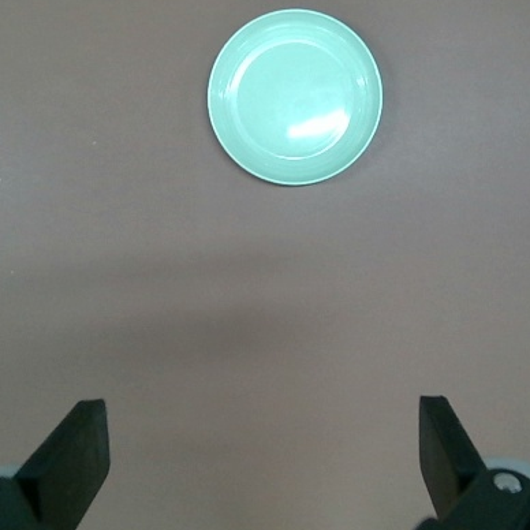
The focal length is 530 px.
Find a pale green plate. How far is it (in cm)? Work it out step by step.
Position in the image: (297, 94)
Edge pixels: (255, 18), (334, 176)
Apparent size = √((334 − 255)² + (176 − 18)²) = 177 px
Actual size ≈ 20.1 cm
Distance from the camera = focal length × actual size ÷ apparent size = 530 × 20.1 ÷ 177 = 60.2 cm
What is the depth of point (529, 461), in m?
0.638
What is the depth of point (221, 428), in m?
0.643
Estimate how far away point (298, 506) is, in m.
0.646
